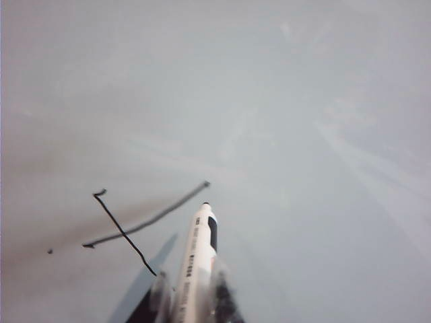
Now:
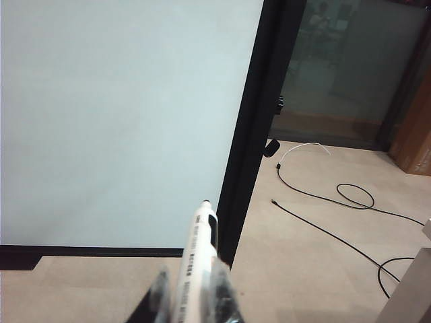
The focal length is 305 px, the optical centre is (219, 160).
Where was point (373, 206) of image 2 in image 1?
out of view
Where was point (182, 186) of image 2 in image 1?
out of view
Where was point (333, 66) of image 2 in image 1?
out of view
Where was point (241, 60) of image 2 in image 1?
out of view
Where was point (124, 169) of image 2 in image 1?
out of view
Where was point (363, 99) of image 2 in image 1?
out of view
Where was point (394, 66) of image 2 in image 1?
out of view
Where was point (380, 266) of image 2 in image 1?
out of view
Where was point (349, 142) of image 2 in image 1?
out of view
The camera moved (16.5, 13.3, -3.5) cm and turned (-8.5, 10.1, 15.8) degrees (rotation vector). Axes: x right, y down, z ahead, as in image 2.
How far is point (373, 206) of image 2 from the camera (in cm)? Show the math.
Match in image 1: out of view, so can't triangulate
Depth by eye ≈ 188.1 cm
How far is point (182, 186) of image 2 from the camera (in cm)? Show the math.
Match in image 1: out of view, so can't triangulate
Depth by eye ≈ 36.9 cm
